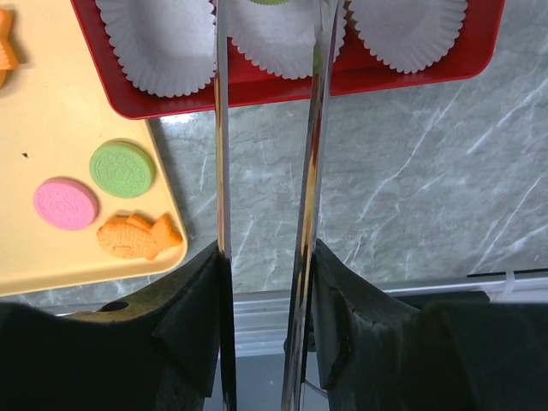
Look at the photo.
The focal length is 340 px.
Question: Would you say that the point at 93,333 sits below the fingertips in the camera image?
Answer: Yes.

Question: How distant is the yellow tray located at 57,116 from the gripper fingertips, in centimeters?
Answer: 18.4 centimeters from the fingertips.

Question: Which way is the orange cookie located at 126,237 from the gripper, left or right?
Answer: Should be left.

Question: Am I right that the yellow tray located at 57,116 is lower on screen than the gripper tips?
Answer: No.

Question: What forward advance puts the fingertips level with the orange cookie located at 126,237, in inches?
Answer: Close to 2.7 inches.

